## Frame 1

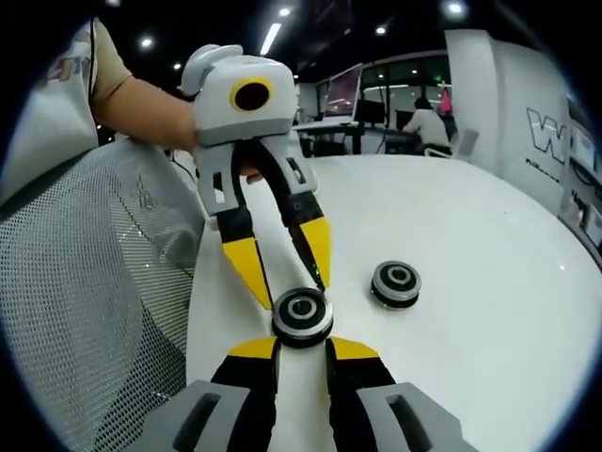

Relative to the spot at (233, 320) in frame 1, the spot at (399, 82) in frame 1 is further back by 245.1 cm.
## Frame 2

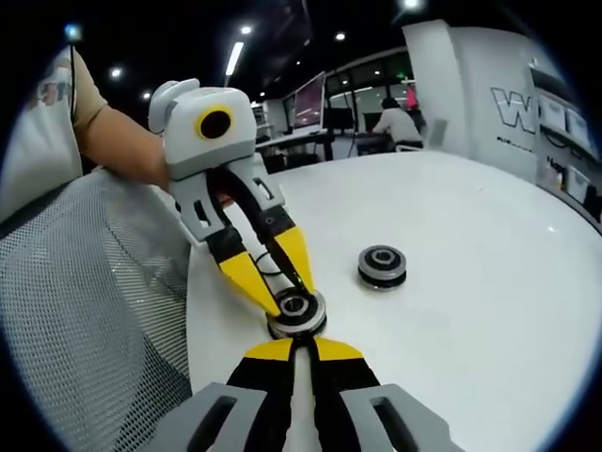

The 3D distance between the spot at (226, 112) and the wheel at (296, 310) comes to 13.2 cm.
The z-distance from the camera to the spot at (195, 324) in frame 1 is 13.4 cm.
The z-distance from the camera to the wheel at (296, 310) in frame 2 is 12.4 cm.
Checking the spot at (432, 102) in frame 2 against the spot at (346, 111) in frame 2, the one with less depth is the spot at (432, 102) in frame 2.
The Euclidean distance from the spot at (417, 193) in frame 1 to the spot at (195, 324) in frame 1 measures 40.1 cm.
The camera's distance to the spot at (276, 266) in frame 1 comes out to 19.3 cm.
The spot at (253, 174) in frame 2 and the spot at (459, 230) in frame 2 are 25.3 cm apart.
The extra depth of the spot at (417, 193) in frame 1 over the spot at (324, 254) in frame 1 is 20.2 cm.
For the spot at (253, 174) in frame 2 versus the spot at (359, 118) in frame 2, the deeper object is the spot at (359, 118) in frame 2.
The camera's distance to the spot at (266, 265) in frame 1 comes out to 19.5 cm.
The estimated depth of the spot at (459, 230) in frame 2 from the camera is 20.1 cm.
